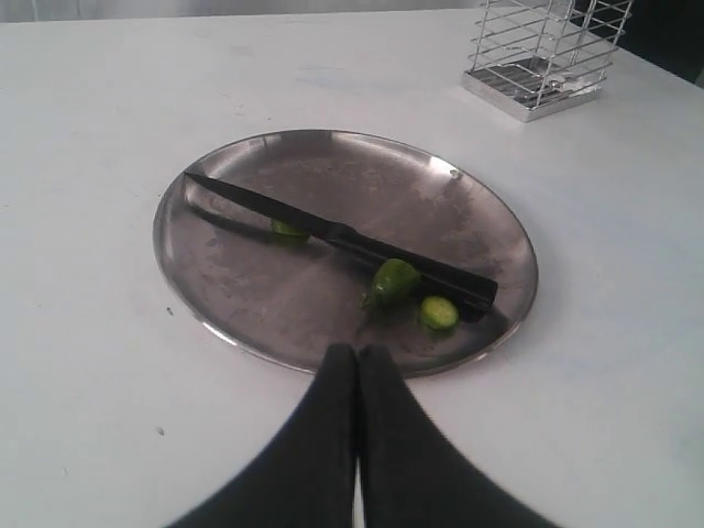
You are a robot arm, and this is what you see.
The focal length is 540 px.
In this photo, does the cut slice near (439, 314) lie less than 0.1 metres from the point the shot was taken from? no
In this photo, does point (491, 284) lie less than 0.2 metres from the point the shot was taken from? no
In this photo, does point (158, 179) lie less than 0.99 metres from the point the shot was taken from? yes
